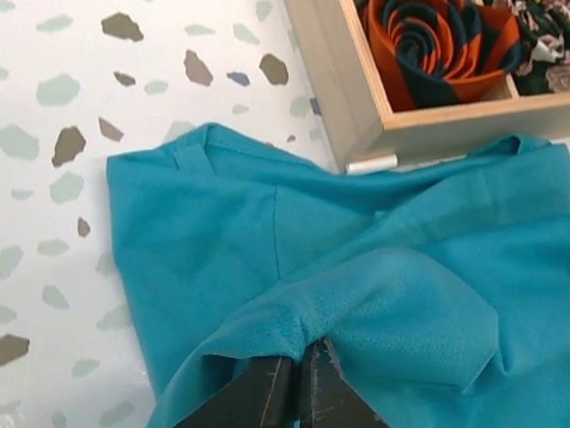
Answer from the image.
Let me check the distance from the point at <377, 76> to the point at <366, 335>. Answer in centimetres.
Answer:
13.7 centimetres
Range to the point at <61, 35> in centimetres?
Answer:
27.4 centimetres
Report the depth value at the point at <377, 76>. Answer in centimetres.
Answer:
24.7 centimetres
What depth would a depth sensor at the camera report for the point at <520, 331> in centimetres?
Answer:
20.2 centimetres
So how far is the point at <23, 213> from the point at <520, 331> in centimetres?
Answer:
21.0 centimetres
